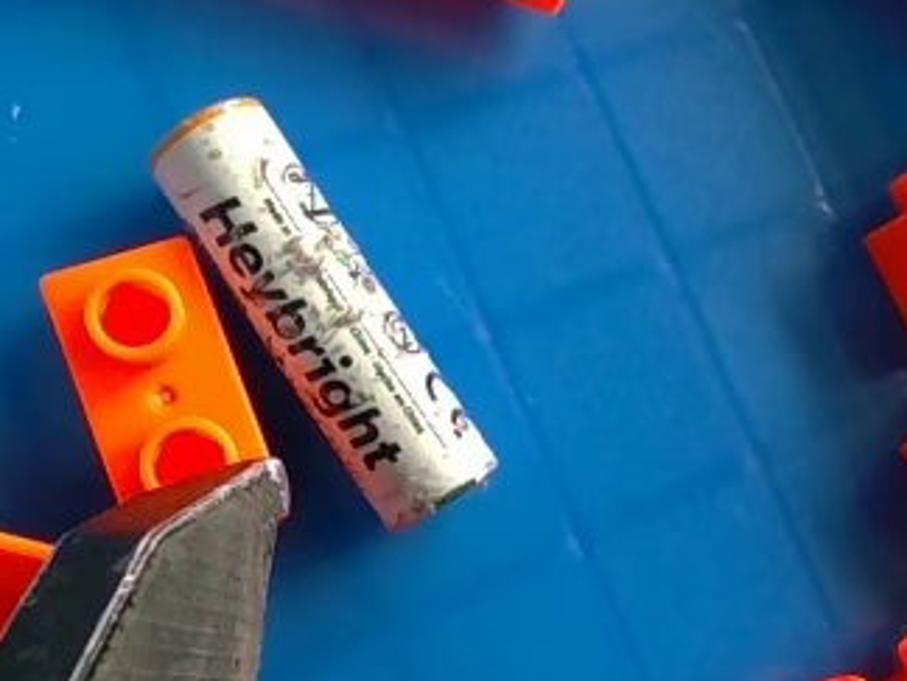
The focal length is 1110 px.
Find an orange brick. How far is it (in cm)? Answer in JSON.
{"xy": [149, 362], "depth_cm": 10.5}
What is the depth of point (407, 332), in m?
0.112
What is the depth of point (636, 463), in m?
0.129
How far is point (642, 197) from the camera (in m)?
0.134
